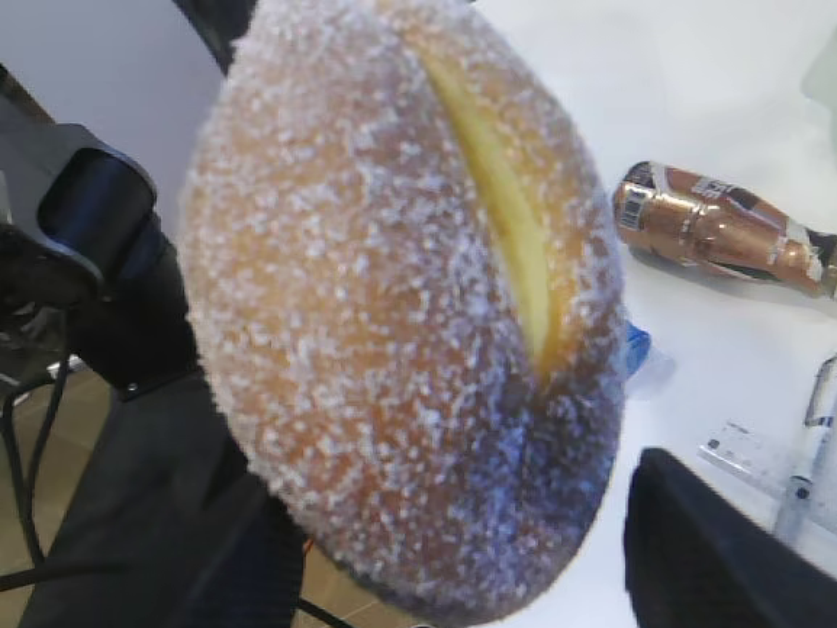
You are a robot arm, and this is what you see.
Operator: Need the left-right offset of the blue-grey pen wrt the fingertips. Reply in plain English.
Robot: Around 21.5 cm to the right.
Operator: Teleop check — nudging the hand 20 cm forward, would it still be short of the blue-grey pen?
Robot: Yes
